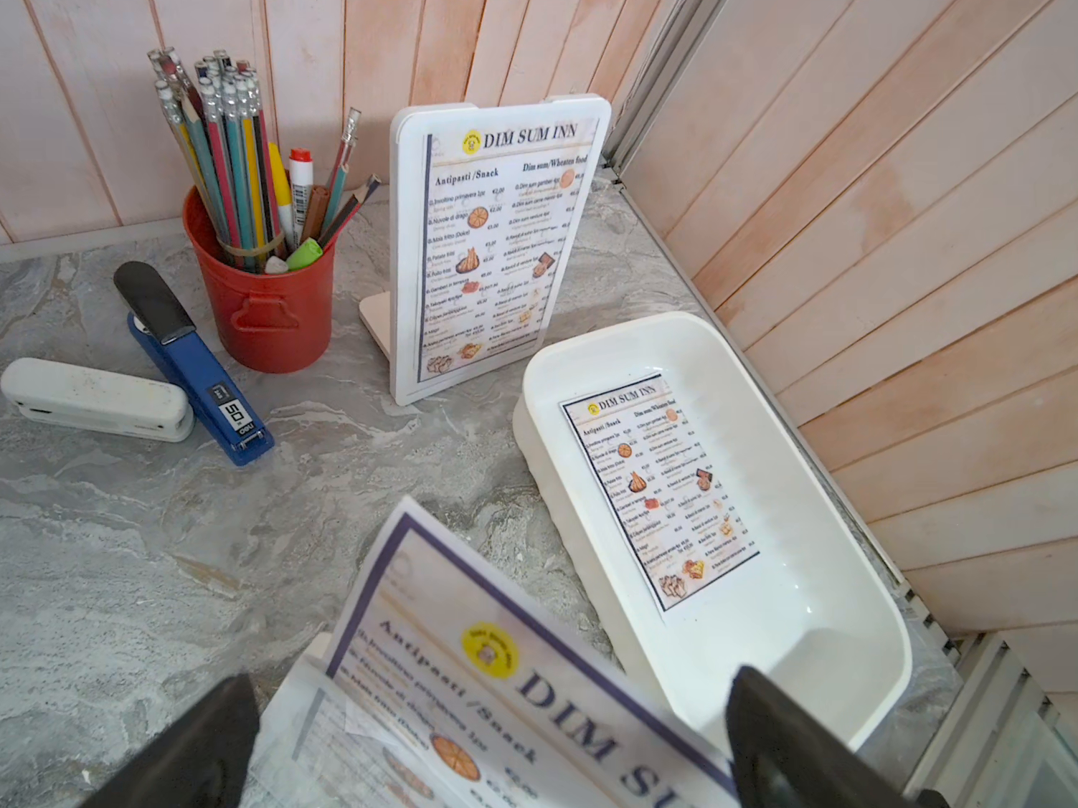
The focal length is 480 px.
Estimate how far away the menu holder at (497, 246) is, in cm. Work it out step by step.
Actual span ≈ 21.0 cm
Edge pixels: (462, 382), (504, 106)
Span in pixels = √((504 − 462)² + (382 − 106)²) = 279 px
Depth = focal length × actual span / span in pixels = 480 × 21.0 / 279 = 36.1 cm
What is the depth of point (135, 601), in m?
0.308
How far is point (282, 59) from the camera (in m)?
0.394
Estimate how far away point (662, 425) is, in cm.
49.3
